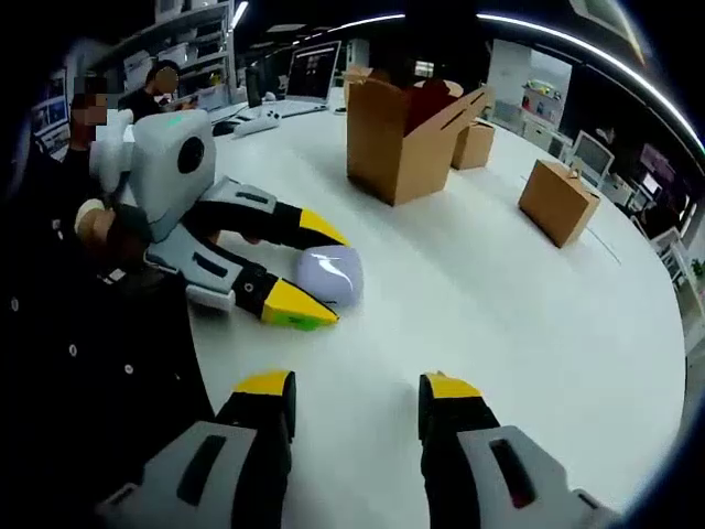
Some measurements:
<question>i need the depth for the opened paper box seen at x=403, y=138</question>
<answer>Around 19.0 centimeters.</answer>
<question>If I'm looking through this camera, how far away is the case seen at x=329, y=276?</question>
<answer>Maybe 15.3 centimeters.</answer>
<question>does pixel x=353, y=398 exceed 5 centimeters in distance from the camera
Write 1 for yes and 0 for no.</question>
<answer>1</answer>
